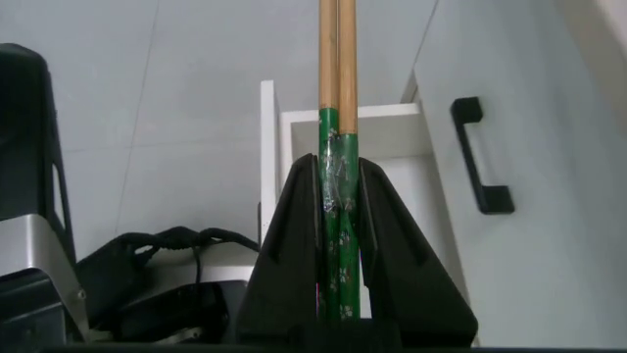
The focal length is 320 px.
| distance from camera to the surface at (179, 165) | 104.6 cm. |
| depth of the surface at (204, 78) | 117.4 cm. |
| the surface at (505, 277)-the surface at (220, 30) closer to camera | The surface at (505, 277). |
| the surface at (444, 185) depth (from camera) | 36.6 cm. |
